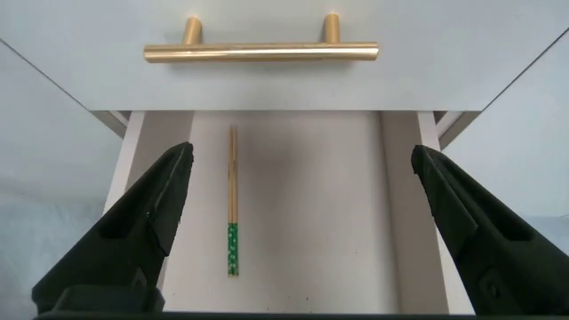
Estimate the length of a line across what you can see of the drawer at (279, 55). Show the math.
Real size: about 45.2 cm
Edge pixels: (22, 55), (537, 55)
Apparent size = 537 - 22 = 515 px
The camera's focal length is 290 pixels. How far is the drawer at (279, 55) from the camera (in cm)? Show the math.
Distance from the camera = focal length * real size / apparent size = 290 * 45.2 / 515 = 25.5 cm
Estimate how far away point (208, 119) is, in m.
0.516
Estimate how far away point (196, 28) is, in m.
0.214
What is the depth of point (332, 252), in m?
0.414
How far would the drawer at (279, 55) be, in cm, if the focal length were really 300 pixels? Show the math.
Distance from the camera = focal length * real size / apparent size = 300 * 45.2 / 515 = 26.3 cm
